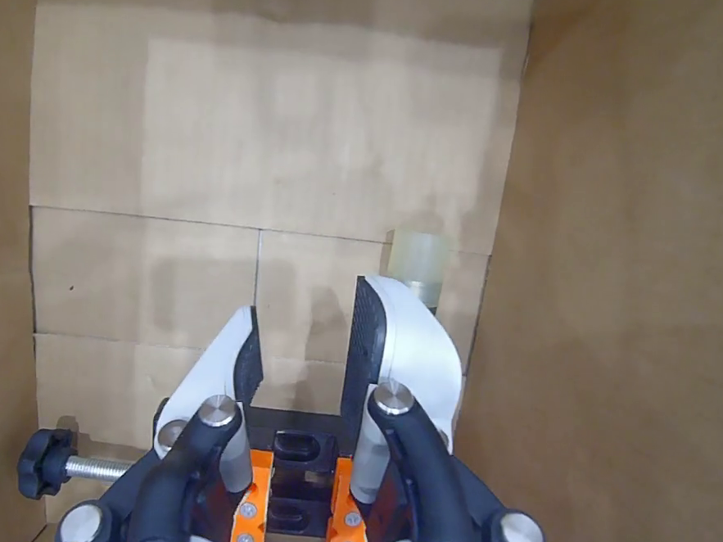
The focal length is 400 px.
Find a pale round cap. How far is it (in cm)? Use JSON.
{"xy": [417, 257], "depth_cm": 18.9}
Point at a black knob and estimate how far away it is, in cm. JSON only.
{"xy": [44, 469], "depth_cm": 18.6}
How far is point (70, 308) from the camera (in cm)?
19.0
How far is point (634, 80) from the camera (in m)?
0.116
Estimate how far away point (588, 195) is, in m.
0.135
